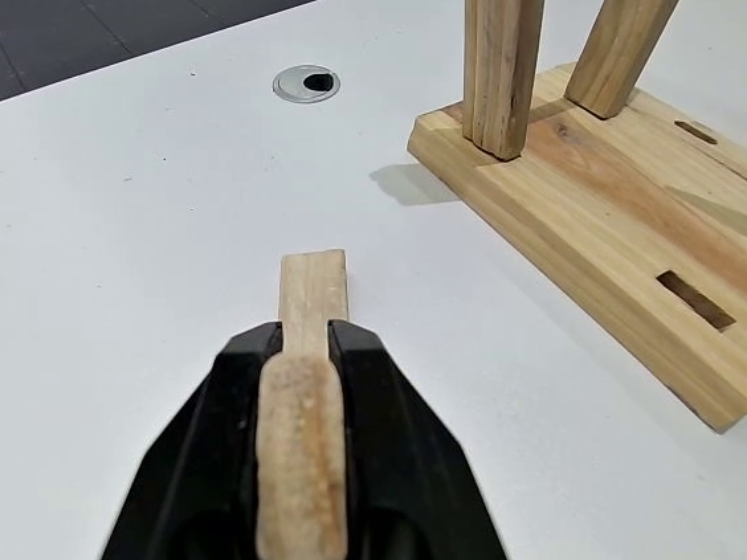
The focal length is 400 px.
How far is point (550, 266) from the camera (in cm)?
22.2
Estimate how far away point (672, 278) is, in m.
0.197
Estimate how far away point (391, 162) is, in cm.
28.7
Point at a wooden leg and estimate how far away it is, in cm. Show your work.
Location: (631, 23)
Endpoints: (592, 29), (648, 57)
Apparent size = √((648 − 592)² + (57 − 29)²) = 63 px
Physical size ≈ 4.0 cm
Distance = focal length × physical size ÷ apparent size = 400 × 4.0 ÷ 63 = 25.4 cm
